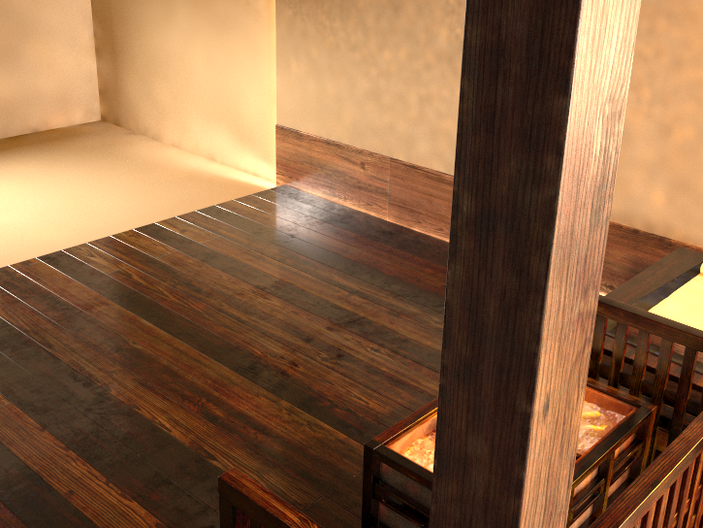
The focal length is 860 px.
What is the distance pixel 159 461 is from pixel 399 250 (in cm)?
169

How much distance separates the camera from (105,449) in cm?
247

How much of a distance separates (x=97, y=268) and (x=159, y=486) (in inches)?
58.2

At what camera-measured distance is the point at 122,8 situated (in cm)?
526

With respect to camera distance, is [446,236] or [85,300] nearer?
[85,300]

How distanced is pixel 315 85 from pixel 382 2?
62 cm

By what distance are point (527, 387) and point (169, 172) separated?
4301mm

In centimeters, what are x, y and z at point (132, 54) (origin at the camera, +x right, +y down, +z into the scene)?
(-136, -129, 533)

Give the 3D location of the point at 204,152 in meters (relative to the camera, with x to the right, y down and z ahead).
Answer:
(-0.88, -0.66, 5.13)

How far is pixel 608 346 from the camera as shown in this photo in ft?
7.80

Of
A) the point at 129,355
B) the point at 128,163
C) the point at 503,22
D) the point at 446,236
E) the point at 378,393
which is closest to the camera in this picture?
the point at 503,22

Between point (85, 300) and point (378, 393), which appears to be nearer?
point (378, 393)

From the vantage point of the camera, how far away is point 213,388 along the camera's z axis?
2768mm

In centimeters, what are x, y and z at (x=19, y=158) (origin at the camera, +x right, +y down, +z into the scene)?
(-190, -61, 499)

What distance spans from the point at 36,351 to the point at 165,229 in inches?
44.9

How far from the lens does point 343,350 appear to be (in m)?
3.00

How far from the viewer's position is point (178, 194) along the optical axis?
4.56 metres

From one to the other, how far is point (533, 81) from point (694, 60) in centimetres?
252

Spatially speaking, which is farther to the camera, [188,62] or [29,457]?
[188,62]

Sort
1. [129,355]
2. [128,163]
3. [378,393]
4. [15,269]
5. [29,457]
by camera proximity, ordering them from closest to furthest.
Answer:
[29,457] → [378,393] → [129,355] → [15,269] → [128,163]

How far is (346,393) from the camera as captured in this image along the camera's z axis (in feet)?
9.04

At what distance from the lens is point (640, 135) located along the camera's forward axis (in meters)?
3.14

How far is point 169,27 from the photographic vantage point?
5.01 m
